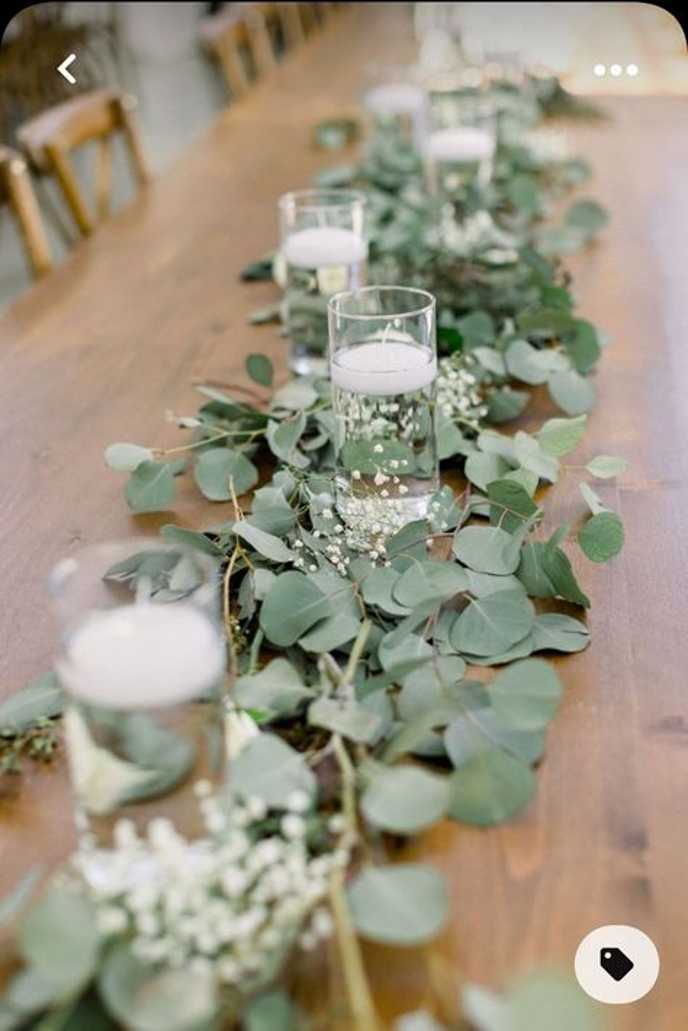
distance from the round green leaf near x=61, y=940 to the white candle near x=142, y=657 is roughly 0.141 m
Measured from the camera, the surface at x=18, y=577 sits behind the round green leaf near x=61, y=940 by 0.436 m.
The range from the camera to the white candle near x=142, y=657 is 0.915 m.
Of the two, the surface at x=369, y=355 and the clear glass candle holder near x=140, y=681, the farther is the surface at x=369, y=355.
Of the surface at x=298, y=511 and the surface at x=661, y=707, the one in front from the camera's view is the surface at x=661, y=707.
The distance from the surface at x=18, y=577 to the clear glass candle holder near x=140, y=681 is 0.405 m.
